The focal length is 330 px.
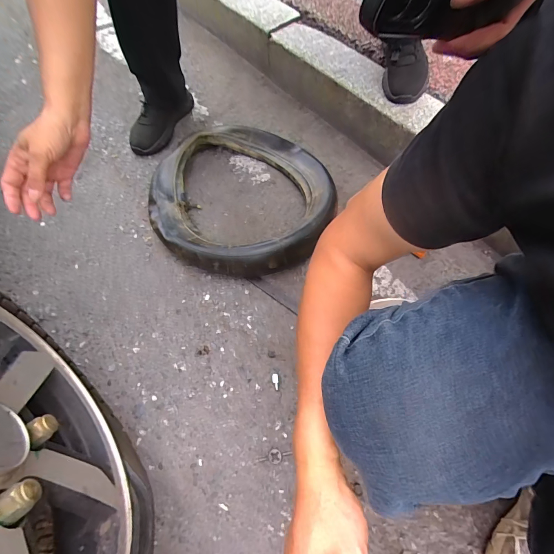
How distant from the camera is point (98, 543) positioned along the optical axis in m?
0.301

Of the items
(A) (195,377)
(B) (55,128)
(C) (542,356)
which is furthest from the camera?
(A) (195,377)

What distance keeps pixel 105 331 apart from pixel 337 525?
0.511m

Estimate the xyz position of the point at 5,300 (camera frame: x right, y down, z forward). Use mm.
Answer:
(-308, 27, 371)

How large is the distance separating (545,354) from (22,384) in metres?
0.440

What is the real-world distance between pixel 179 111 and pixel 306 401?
865mm

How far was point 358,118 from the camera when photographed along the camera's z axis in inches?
30.88

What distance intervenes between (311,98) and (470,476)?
92.7cm

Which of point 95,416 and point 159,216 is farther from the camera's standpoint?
point 159,216

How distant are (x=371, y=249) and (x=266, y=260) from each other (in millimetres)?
311

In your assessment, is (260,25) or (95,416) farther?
(260,25)

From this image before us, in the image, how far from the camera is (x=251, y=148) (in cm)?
80.8

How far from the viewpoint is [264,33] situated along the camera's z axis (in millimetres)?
900

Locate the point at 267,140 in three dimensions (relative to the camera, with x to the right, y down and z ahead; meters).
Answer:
(-0.024, -0.340, 0.817)

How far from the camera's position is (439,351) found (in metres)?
0.213

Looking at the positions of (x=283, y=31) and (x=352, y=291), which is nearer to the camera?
(x=352, y=291)

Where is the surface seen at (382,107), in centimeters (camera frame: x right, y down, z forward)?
(23.3, -37.4, 72.1)

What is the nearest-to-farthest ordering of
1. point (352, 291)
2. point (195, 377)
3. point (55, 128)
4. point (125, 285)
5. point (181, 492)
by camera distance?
point (352, 291), point (55, 128), point (181, 492), point (195, 377), point (125, 285)

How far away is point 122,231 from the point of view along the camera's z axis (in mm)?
725

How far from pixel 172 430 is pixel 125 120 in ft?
2.722

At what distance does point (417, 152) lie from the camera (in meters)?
0.261

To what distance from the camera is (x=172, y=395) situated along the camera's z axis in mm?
547

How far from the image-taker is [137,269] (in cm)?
67.3
